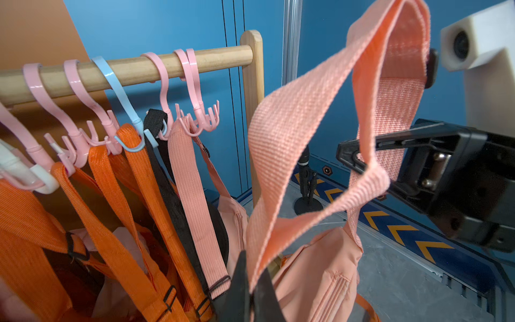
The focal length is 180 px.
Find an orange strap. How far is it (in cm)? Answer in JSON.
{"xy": [138, 158], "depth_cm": 26.4}
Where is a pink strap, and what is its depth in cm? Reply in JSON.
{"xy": [181, 152], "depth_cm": 26.4}
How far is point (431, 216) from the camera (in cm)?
14.6
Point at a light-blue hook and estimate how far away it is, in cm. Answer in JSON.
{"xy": [99, 61], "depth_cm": 19.4}
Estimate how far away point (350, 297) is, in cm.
25.8
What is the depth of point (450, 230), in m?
0.131
